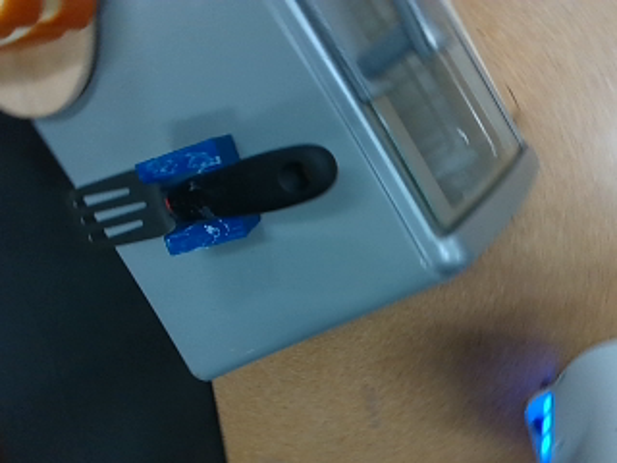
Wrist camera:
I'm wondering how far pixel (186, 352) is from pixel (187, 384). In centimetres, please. 31.6 centimetres
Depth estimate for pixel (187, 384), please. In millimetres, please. 667 millimetres
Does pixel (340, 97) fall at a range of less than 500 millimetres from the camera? yes
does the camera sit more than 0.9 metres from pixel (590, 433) no
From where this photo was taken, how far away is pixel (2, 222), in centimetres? 48.9 centimetres
